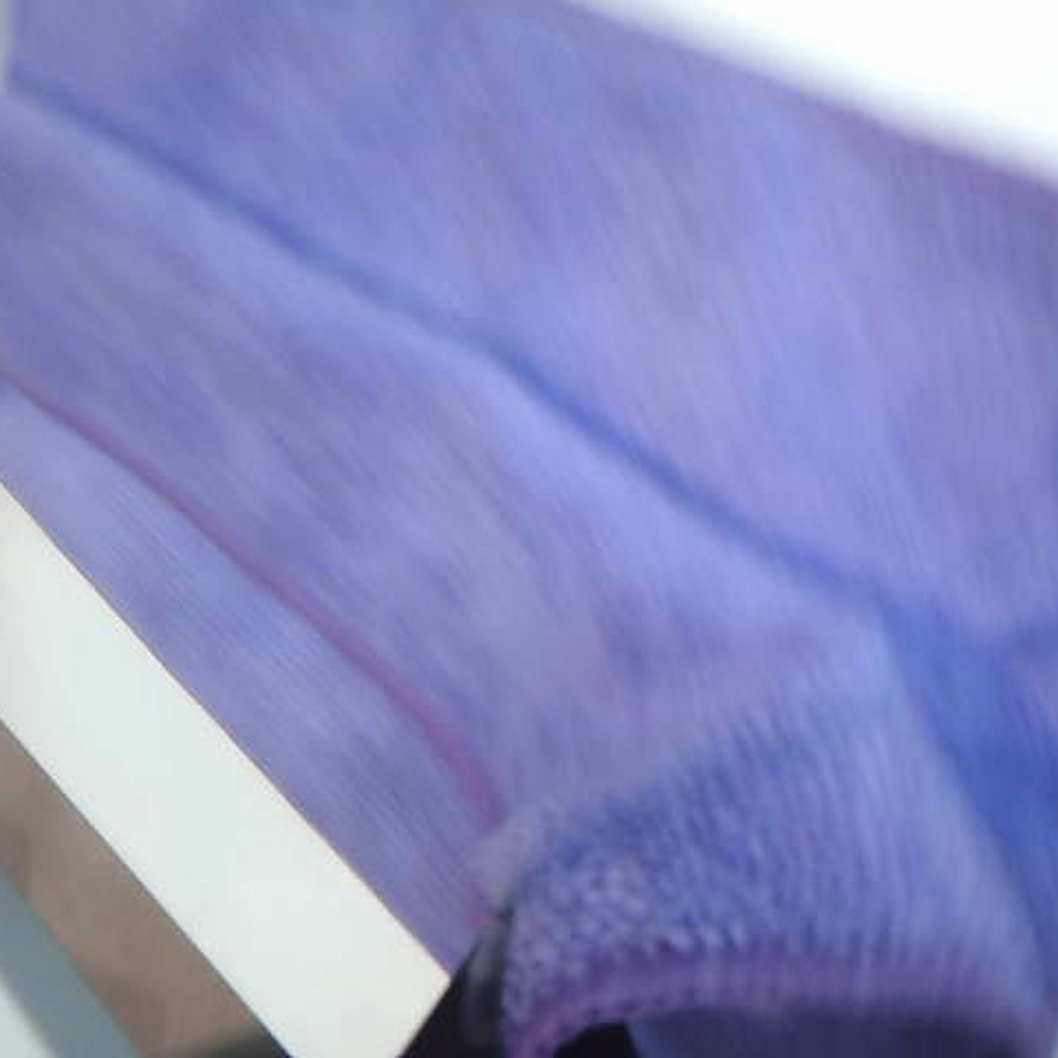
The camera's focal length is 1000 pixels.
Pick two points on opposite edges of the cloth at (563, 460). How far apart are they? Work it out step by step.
True size ~ 15.0 cm
Edge pixels: (394, 911), (714, 59)
Apparent size = sqrt((714 - 394)**2 + (911 - 59)**2) = 910 px
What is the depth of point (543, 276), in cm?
16.6
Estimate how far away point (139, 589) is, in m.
0.216
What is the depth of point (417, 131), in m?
0.179
